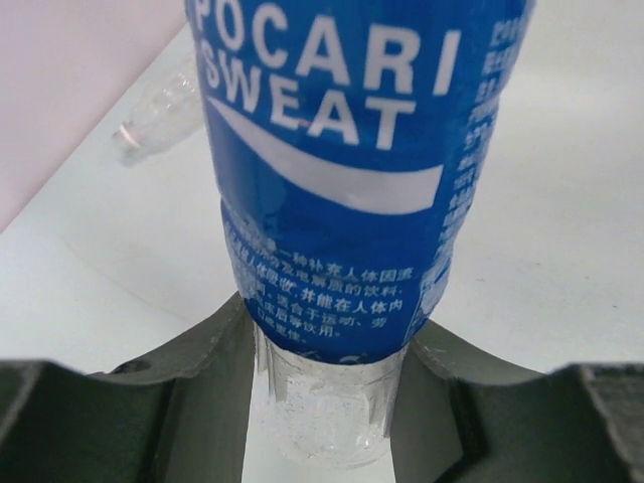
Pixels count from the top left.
From the camera, how far is the spot at (211, 178)?
43.6 cm
Which one is farther, camera-wise: the spot at (129, 242) or the spot at (626, 144)?
the spot at (129, 242)
How far is the spot at (33, 57) from where the picture was taken?
45.9 cm
Is the spot at (64, 108) farther from the camera than the spot at (321, 277)? Yes or no?
yes
Depth to the spot at (615, 90), please.
34.2 cm
